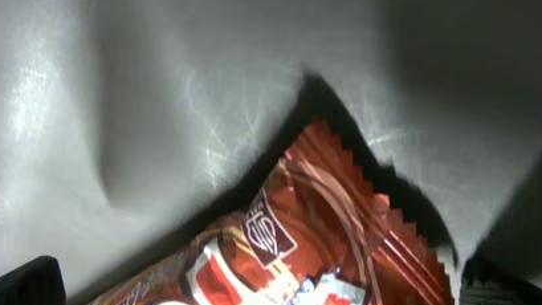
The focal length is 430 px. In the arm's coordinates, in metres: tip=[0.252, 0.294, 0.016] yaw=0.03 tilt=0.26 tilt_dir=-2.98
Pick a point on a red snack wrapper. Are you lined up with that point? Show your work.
Red snack wrapper: pixel (306, 285)
Spot straight below the gripper: (256, 281)
Gap right in the image ≈ 0.012 m
Gap up in the image ≈ 0.015 m
Image right, in the arm's axes = (cos(yaw), sin(yaw)) = (cos(0.03), sin(0.03)) = (1.000, 0.030)
Image up, in the arm's axes = (-sin(yaw), cos(yaw)) = (-0.030, 1.000)
Move = gap right × image right + gap up × image up = 0.012 × (1.000, 0.030) + 0.015 × (-0.030, 1.000) = (0.012, 0.015) m
Goal = tip + move = (0.252, 0.294) + (0.012, 0.015) = (0.264, 0.309) m
Length of the move = √(0.012² + 0.015²) = 0.019 m
Lined up (within 0.02 m)? 0.019 < 0.02, so yes
